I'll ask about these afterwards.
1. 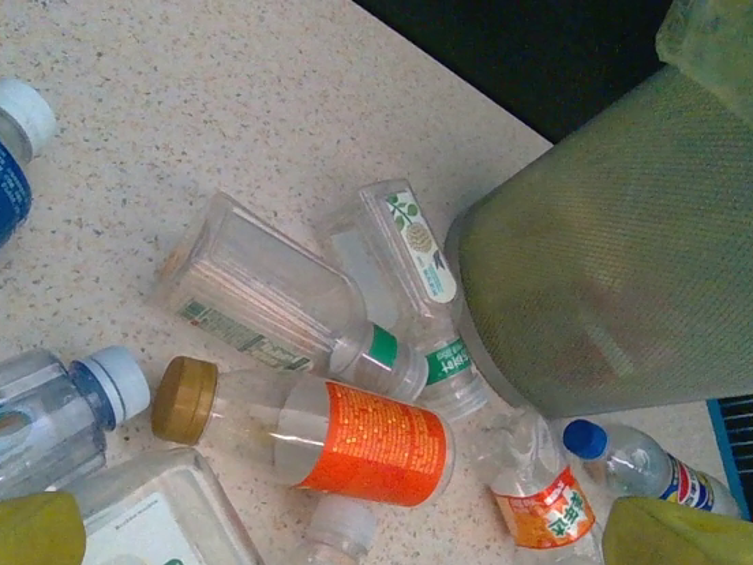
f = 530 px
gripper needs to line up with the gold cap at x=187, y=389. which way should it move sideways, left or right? left
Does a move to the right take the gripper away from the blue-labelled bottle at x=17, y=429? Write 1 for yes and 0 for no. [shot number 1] 1
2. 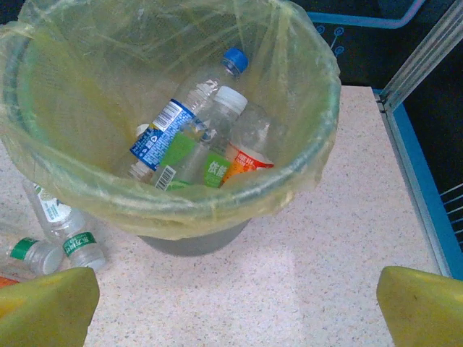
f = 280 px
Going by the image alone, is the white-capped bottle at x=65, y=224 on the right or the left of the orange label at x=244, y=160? left
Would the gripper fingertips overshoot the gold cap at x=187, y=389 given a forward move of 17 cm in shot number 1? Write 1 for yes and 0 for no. 1
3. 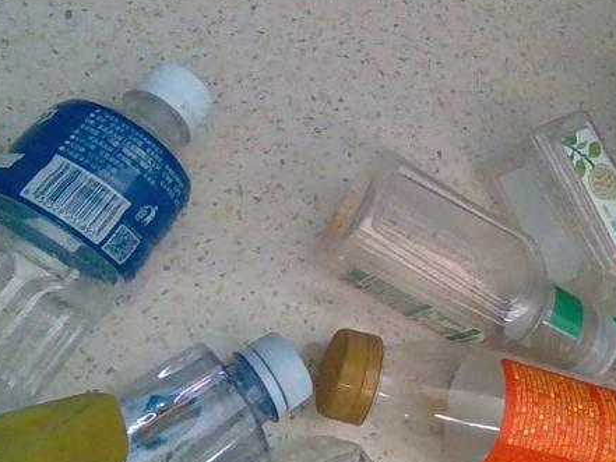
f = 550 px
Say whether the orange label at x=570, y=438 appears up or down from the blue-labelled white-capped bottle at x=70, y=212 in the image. down
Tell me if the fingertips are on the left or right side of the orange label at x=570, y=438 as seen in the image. left
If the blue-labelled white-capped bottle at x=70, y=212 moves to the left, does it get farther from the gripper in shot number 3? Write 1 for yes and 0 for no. 1
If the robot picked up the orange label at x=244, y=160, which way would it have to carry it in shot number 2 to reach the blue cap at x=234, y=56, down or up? up
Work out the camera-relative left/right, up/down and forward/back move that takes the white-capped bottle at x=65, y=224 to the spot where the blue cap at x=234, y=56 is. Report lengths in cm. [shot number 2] 22.8 to the right, then 20.6 up, then 5.0 back
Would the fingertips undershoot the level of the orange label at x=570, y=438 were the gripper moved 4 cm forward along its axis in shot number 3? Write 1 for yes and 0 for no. 1
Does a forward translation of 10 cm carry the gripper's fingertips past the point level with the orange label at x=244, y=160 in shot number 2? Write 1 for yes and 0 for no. 0
